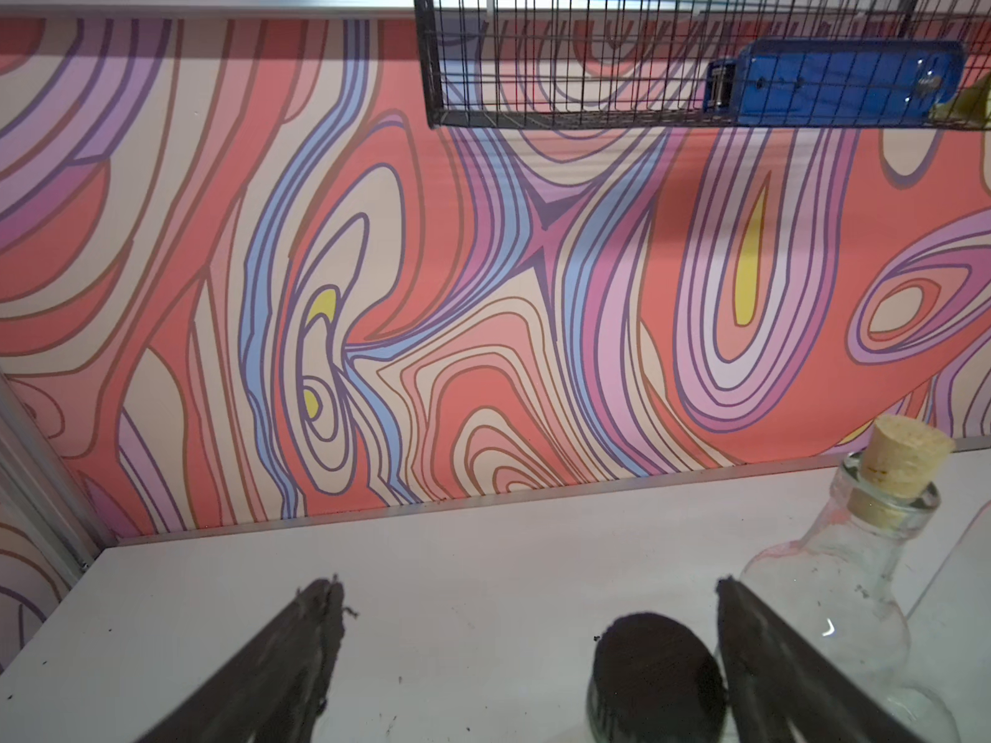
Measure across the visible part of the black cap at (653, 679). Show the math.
Real size ≈ 2.8 cm
Edge pixels: (590, 679), (722, 679)
Size in the image = 722 − 590 = 132 px
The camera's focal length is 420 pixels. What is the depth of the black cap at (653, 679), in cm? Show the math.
Depth = focal length × real size ÷ size in the image = 420 × 2.8 ÷ 132 = 8.9 cm
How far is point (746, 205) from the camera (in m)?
0.42
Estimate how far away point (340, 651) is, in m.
0.36
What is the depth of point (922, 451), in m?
0.14
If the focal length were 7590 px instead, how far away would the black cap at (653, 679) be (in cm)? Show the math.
Depth = focal length × real size ÷ size in the image = 7590 × 2.8 ÷ 132 = 161.0 cm
